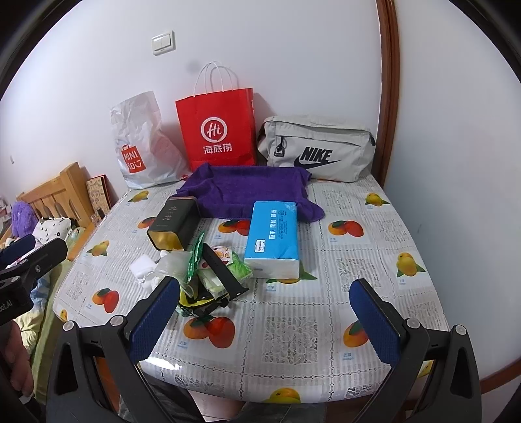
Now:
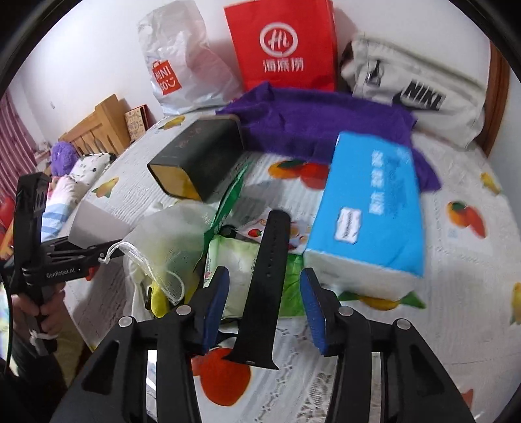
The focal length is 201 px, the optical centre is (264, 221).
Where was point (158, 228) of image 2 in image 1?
[171, 264]
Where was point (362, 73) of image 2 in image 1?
[272, 147]
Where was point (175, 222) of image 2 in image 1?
[177, 261]
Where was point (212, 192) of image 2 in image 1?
[188, 244]
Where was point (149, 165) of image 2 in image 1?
[147, 232]
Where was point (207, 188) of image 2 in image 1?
[185, 242]
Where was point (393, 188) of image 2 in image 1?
[281, 226]
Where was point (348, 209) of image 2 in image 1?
[259, 240]
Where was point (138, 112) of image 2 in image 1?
[99, 181]
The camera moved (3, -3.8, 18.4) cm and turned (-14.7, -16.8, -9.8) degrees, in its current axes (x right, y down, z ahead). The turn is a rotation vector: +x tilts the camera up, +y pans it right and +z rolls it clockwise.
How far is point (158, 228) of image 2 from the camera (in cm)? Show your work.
Same point in image 1: (171, 264)
Lens distortion: too large to triangulate
Depth by eye ≈ 15.9 cm
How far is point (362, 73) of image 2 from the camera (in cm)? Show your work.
Same point in image 1: (272, 147)
Lens distortion: too large to triangulate
Depth by eye ≈ 29.1 cm
